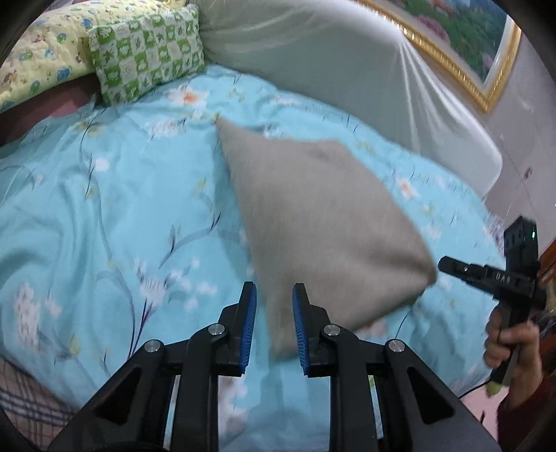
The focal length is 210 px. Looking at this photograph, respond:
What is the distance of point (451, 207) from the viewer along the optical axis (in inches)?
19.92

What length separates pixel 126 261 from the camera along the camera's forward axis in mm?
158

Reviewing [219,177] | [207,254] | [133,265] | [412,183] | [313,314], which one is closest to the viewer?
[313,314]

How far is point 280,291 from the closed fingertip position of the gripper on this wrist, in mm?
25

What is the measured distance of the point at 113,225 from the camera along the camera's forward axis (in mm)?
171

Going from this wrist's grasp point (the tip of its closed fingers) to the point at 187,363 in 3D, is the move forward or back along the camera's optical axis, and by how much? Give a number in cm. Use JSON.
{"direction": "back", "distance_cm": 7.5}

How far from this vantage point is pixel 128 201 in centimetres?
19.5

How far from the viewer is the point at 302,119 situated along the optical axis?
17.40 inches

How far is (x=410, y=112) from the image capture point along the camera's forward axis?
20.53 inches

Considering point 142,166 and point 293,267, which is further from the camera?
point 142,166

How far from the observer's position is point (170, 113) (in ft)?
1.048

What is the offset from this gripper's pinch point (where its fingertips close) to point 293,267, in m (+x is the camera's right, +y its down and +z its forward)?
(0.014, -0.009, 0.029)

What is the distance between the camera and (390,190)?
0.426 m

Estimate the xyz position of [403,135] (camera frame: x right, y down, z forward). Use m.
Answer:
(0.426, -0.323, 0.569)

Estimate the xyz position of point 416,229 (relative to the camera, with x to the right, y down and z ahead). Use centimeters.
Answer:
(18.4, -0.3, 23.8)

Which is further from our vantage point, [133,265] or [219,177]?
[219,177]

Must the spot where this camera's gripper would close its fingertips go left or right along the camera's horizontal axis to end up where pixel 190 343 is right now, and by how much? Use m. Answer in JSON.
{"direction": "left", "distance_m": 0.030}

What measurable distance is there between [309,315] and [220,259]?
13.0 cm

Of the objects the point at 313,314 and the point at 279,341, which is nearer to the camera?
the point at 313,314

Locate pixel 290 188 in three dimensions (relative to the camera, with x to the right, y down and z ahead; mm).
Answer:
(14, -41, 198)

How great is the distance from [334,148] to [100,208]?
1.067ft

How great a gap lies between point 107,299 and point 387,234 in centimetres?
28.3

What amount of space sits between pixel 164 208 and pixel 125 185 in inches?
2.54

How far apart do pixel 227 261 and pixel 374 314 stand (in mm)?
154

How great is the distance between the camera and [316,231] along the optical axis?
0.180 m

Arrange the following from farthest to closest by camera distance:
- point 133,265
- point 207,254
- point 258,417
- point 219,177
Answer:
1. point 219,177
2. point 207,254
3. point 133,265
4. point 258,417

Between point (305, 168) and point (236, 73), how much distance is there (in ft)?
1.438
